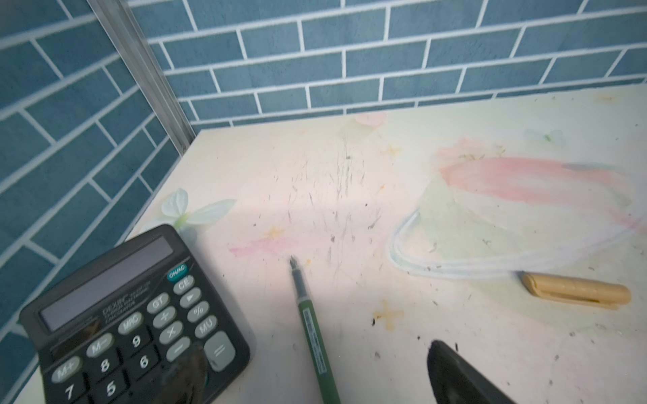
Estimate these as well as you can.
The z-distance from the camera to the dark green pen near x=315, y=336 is 16.8 cm.
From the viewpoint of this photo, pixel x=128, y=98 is 36.8 cm away.
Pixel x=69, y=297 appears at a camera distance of 18.9 cm.
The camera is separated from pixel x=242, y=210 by 27.7 cm.
